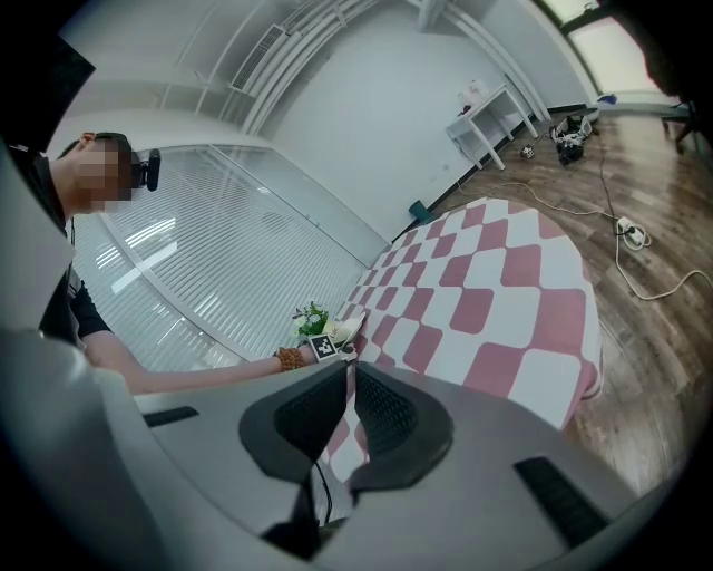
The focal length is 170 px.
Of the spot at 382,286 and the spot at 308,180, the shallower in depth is the spot at 382,286.
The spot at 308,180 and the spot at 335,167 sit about 0.47 metres from each other.
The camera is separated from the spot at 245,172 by 1.09 metres.
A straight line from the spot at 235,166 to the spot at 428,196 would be 2.35 metres long.
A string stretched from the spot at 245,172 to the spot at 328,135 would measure 1.41 metres.
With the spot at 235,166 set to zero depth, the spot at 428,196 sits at 1.15 metres.
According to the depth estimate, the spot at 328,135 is 1.86 metres from the camera.
